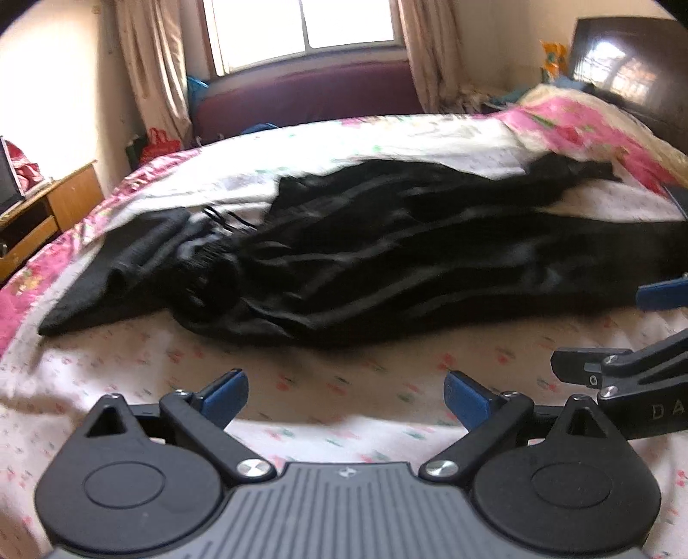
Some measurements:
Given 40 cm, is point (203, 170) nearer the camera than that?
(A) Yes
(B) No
(B) No
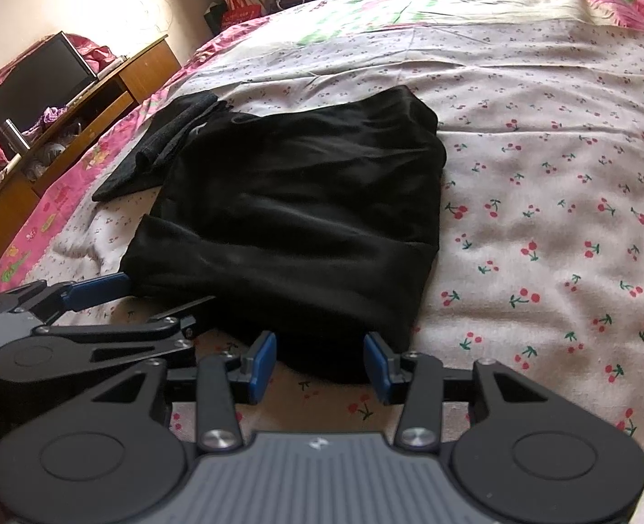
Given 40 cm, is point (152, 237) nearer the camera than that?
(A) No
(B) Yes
(B) Yes
